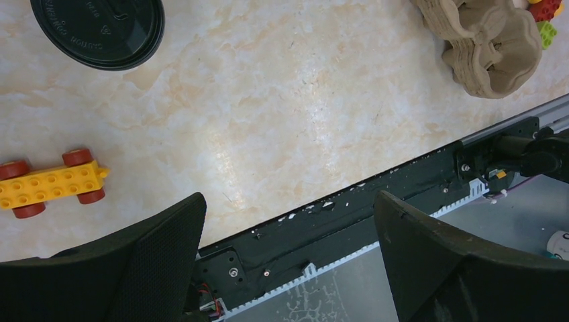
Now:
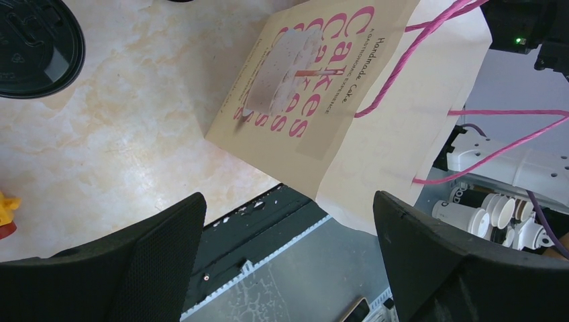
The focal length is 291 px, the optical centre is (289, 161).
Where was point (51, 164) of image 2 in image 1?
[136, 141]
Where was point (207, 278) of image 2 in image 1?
[267, 273]
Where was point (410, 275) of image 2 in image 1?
on the gripper
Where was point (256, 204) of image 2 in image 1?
[325, 204]
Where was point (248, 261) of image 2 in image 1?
[311, 264]
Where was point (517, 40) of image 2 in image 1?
moved
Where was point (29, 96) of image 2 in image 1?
[113, 67]
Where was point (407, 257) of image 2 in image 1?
on the gripper
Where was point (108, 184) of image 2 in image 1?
[182, 164]
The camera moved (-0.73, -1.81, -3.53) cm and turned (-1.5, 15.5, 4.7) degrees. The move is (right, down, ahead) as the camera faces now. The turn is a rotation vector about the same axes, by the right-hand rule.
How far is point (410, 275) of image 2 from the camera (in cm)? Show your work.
In image 1: it moves with the camera, so can't triangulate
Depth ≈ 10.4 cm
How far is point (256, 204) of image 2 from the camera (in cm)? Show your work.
In image 1: (325, 204)
Lens distortion: small
Without the rotation = (325, 204) rotated by (1.5, -15.5, -4.7) degrees = (249, 196)
Shift in y = 196 − 204 = -8 px, too small to triangulate
Depth ≈ 50.0 cm
